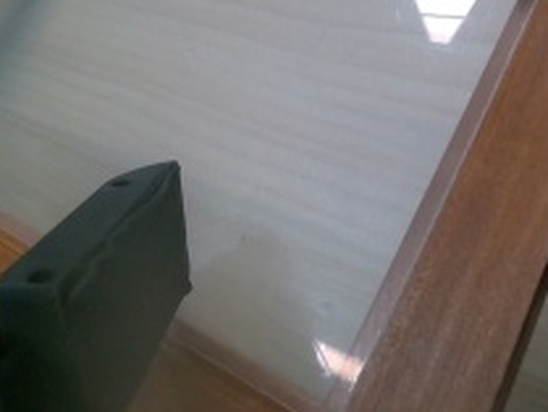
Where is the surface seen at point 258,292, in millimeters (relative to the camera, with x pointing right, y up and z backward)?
(-3, -22, -151)

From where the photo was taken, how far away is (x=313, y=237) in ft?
0.484

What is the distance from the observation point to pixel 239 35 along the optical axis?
0.185 m

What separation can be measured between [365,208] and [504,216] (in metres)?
0.065

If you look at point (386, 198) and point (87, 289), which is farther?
point (386, 198)

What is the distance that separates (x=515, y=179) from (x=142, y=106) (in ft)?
0.481

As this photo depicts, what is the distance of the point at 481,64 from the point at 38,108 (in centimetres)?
16.9

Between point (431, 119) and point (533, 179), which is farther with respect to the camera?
point (431, 119)

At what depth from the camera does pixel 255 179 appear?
0.536ft

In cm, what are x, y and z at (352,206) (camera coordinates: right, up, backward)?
(2.0, 0.0, -14.4)

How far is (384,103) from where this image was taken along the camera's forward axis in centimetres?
14.8

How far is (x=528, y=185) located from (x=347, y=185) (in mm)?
72

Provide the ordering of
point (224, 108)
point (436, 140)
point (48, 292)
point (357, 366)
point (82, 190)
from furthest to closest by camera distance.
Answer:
point (82, 190) > point (224, 108) > point (436, 140) > point (357, 366) > point (48, 292)

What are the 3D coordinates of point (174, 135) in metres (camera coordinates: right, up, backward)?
(-0.031, 0.023, -0.186)

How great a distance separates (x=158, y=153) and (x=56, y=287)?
12.4cm

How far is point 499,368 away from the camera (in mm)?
70

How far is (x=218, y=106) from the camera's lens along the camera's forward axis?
0.180 metres

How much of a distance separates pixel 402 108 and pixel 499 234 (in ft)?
0.244

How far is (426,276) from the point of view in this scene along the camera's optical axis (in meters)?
0.081

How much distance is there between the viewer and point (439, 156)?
0.134m

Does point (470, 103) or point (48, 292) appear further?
point (470, 103)

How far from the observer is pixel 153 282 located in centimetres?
8.9

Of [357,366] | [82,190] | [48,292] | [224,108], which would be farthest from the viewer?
[82,190]
